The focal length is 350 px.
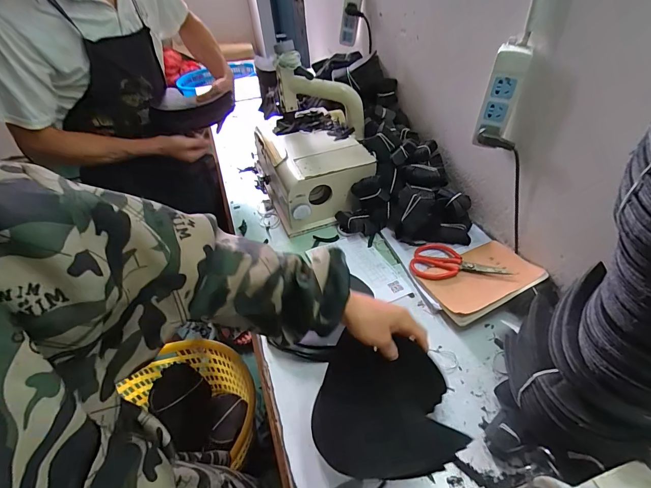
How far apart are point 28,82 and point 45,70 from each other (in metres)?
0.037

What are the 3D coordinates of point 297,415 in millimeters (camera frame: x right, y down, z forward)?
(-44, 268, 540)

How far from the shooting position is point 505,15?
0.787m

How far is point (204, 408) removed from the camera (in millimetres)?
1170

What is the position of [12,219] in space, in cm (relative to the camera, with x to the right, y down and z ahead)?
(-19.2, -1.5, 21.3)

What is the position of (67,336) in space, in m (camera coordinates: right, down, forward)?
(-0.199, 0.071, 0.267)

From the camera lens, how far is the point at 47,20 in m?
0.598

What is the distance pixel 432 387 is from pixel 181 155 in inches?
28.99

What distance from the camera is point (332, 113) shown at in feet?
3.125

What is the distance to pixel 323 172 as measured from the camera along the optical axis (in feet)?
2.517

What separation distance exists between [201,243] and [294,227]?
1.592 ft

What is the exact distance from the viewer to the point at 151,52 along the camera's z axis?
77.3 centimetres

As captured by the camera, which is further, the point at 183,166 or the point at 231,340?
the point at 231,340

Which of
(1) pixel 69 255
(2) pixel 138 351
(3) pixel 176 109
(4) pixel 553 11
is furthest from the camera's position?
(3) pixel 176 109

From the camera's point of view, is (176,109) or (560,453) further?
(176,109)

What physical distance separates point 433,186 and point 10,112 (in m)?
0.846

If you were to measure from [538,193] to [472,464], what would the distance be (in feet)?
1.530

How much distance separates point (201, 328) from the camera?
1515 mm

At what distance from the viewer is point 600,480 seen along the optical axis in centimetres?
34.7

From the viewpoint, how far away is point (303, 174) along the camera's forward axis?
76.6cm

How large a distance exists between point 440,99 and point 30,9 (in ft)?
3.044

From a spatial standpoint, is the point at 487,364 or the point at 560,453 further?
the point at 487,364

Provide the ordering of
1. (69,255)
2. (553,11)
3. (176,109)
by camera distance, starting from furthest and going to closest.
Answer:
(176,109) → (553,11) → (69,255)
